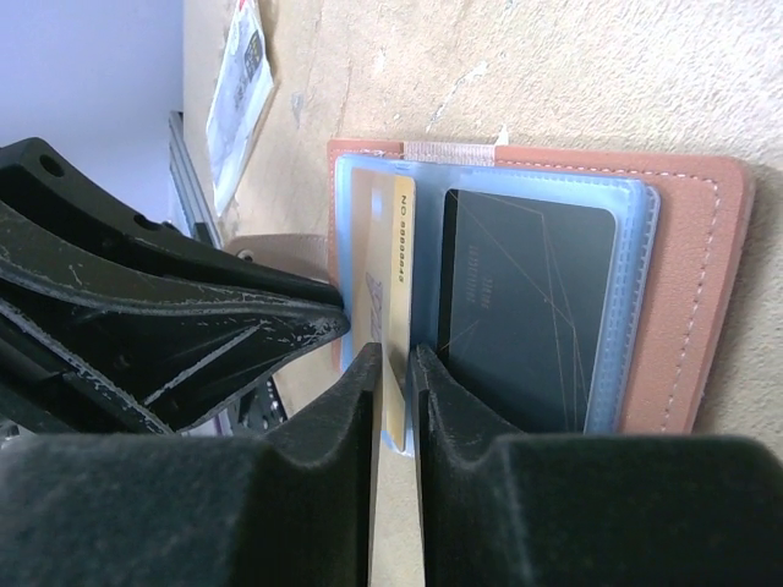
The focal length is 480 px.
**If the picture were rotated 90 degrees to the left, would the black credit card at (526, 306) sit below or above the gold card at (394, 263)?**
above

**Suppose a straight sweep across the picture passes the black credit card at (526, 306) and then the gold card at (394, 263). Does it end on the right or left side?**
left

